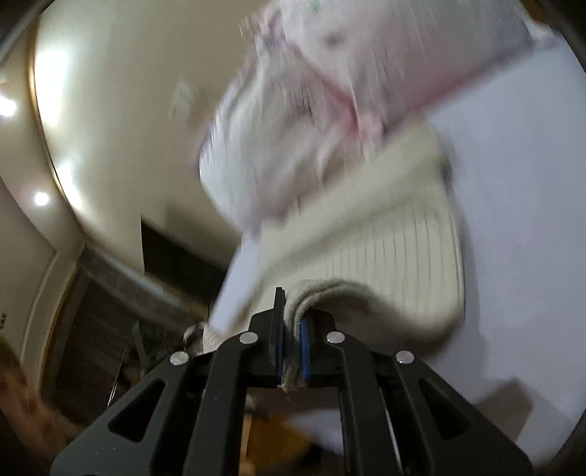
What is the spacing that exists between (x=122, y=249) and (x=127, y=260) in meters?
0.384

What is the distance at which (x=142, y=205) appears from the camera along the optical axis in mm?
1124

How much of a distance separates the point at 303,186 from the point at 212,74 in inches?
17.01

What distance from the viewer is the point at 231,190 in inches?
23.53

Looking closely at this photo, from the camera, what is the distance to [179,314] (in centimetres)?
307.3

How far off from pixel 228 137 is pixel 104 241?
2750 mm

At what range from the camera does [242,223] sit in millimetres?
679

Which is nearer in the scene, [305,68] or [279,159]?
[305,68]

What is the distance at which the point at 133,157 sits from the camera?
815 mm

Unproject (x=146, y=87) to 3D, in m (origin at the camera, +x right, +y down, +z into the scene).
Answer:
(-0.520, -0.541, 0.518)

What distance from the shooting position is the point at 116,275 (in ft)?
8.854

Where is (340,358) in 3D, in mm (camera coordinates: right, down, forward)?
(16, 42, 74)

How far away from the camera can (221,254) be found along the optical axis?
4.227 ft

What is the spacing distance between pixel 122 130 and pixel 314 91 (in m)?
0.893

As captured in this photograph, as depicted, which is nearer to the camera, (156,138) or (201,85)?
(201,85)

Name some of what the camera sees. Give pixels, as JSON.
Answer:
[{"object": "sweater", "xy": [395, 256]}, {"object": "bed sheet", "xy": [520, 219]}]

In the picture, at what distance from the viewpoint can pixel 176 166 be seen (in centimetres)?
80.9

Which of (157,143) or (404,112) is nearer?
(404,112)
